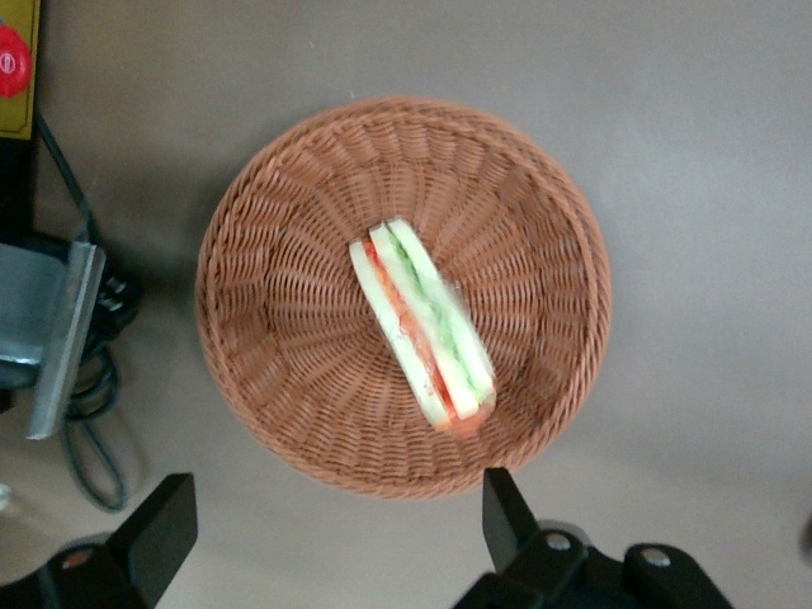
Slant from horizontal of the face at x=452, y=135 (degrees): 63
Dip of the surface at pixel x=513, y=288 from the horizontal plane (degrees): 8
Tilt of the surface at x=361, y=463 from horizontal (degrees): 59
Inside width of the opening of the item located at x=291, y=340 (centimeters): 27
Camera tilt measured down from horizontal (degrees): 76
